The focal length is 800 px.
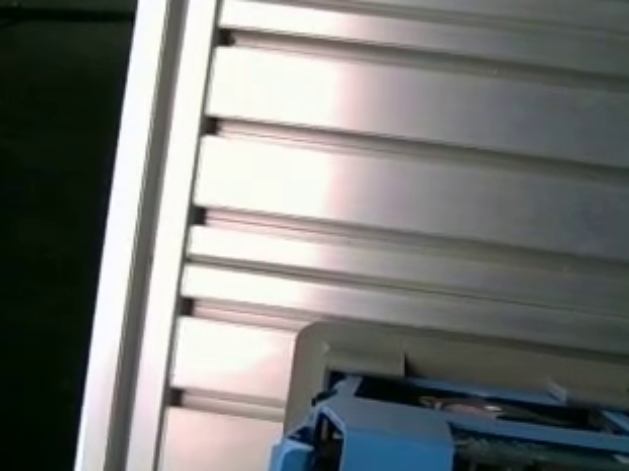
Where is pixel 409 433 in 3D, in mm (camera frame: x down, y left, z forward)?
(48, -23, 191)

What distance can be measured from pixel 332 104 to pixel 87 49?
0.971 metres

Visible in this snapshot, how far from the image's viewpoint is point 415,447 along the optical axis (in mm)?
183

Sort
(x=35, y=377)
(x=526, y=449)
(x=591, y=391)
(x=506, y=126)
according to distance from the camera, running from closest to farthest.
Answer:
(x=526, y=449)
(x=591, y=391)
(x=506, y=126)
(x=35, y=377)

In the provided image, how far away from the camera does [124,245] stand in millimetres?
357

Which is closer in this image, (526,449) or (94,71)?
(526,449)

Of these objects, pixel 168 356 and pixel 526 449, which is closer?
pixel 526 449

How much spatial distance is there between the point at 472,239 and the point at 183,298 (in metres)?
0.129

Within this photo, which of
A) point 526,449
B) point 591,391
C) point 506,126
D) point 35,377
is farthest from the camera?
point 35,377

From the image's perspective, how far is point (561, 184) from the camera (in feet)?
1.106

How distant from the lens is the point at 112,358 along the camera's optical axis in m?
0.355

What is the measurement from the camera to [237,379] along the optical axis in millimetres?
350

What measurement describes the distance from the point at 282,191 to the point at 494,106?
0.325 ft

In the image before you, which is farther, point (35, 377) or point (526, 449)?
point (35, 377)

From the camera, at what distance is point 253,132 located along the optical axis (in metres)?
0.357

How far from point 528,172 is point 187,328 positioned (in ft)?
0.534

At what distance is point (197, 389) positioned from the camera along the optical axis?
354 mm

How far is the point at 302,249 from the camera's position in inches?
13.78

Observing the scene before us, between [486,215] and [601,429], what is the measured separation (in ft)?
0.333

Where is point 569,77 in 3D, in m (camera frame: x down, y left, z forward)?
(-0.068, -0.110, 0.339)

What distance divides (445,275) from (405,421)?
14.0 centimetres

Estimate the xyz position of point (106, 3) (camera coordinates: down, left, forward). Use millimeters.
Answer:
(-351, 312, 1242)

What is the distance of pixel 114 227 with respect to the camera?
0.359m
